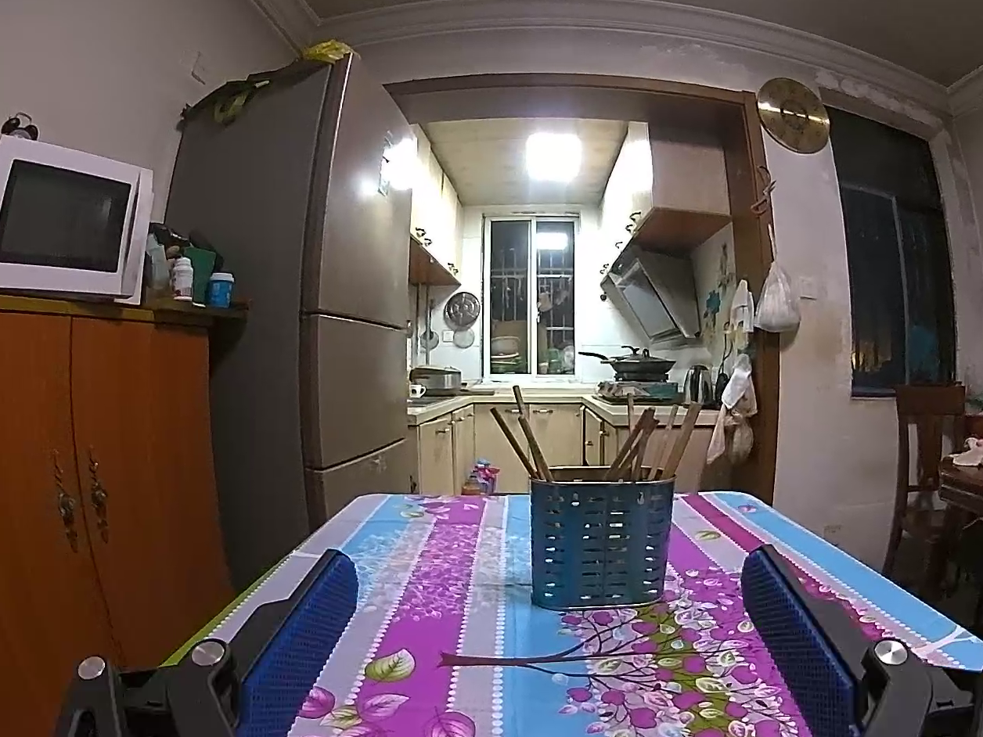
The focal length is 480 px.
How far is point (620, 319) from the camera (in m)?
3.738
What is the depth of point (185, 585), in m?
0.761
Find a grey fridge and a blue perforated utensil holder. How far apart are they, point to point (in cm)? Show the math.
Grey fridge: pixel (281, 168), depth ≈ 94.7 cm
Blue perforated utensil holder: pixel (598, 535), depth ≈ 47.2 cm
Difference in the image plane ≈ 100.7 cm
Depth difference = 94.7 - 47.2 = 47.5 cm
Distance = sqrt(difference in the image plane^2 + depth difference^2) = sqrt(100.7^2 + 47.5^2) = 111.3 cm
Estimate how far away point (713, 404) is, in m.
2.185
